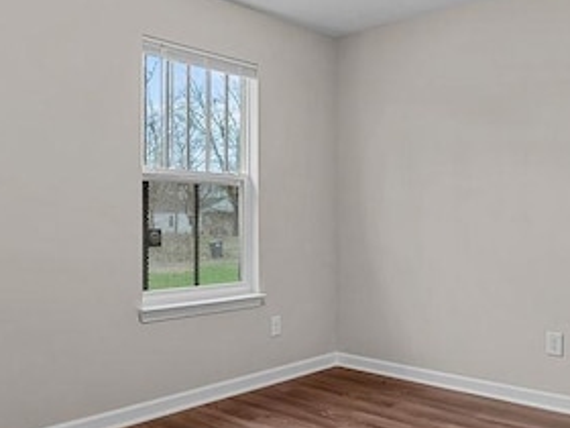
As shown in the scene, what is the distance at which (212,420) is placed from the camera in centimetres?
317

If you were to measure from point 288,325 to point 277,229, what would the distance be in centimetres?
67

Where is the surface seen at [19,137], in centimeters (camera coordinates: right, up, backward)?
(-123, 35, -278)

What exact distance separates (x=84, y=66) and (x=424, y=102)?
2149mm

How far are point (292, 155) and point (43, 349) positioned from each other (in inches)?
81.8

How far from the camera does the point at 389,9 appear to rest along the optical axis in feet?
12.8

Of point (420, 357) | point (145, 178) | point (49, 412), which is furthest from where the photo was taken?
point (420, 357)

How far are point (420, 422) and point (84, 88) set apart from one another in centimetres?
245

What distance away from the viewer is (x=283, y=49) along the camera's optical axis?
4.12 metres

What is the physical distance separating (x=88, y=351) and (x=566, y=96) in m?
2.92

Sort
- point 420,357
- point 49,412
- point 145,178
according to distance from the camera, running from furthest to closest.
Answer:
point 420,357 → point 145,178 → point 49,412

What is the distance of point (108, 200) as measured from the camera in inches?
122

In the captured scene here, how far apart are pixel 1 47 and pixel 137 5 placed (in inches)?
32.0

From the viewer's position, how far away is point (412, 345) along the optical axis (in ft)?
13.1

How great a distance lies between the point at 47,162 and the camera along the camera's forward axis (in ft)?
9.42

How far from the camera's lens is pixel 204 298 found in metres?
3.60

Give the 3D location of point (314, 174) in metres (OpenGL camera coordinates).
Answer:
(0.21, 0.27, -4.31)

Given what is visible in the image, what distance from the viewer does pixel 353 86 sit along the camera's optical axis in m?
4.40

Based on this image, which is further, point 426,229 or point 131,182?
point 426,229

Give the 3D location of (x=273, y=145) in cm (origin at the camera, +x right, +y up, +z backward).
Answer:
(-8, 45, -402)

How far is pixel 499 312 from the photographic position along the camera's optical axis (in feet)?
11.8

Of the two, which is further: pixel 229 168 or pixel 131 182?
pixel 229 168
